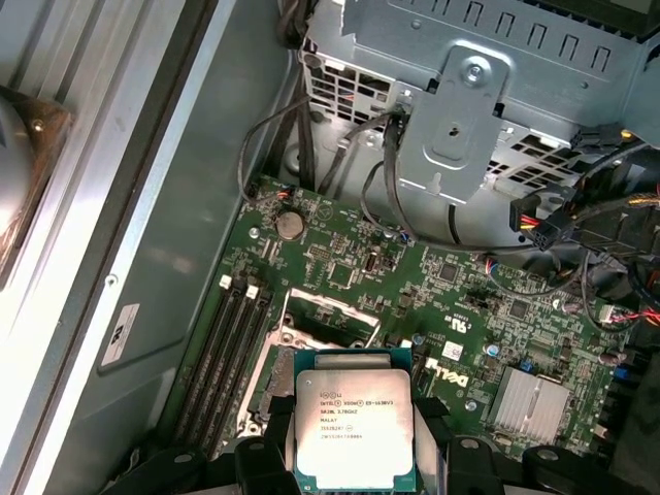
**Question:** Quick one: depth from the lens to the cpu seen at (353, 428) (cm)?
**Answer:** Looks like 14.4cm.

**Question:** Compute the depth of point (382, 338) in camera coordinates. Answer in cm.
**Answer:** Roughly 30.2cm from the viewpoint.

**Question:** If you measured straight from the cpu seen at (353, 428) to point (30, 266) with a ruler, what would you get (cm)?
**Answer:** Around 31.7cm.

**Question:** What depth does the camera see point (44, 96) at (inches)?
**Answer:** Roughly 13.1in from the viewpoint.

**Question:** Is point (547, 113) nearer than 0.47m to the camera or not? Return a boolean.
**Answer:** True

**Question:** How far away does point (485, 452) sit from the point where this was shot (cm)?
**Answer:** Around 10.3cm.

